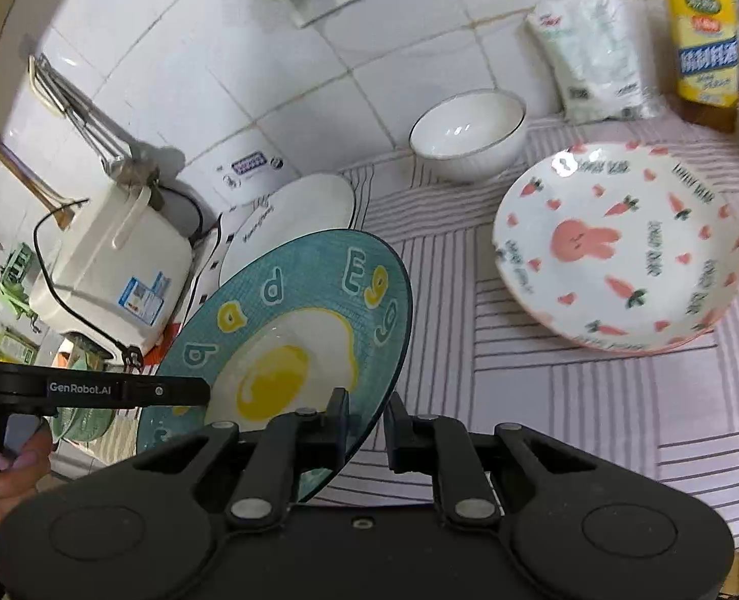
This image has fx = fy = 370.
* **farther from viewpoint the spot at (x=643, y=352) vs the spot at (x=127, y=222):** The spot at (x=127, y=222).
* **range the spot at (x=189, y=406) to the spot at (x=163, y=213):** 51.7 centimeters.
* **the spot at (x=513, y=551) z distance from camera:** 4.5 centimeters.
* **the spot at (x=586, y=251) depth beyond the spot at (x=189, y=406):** 3.7 centimeters.
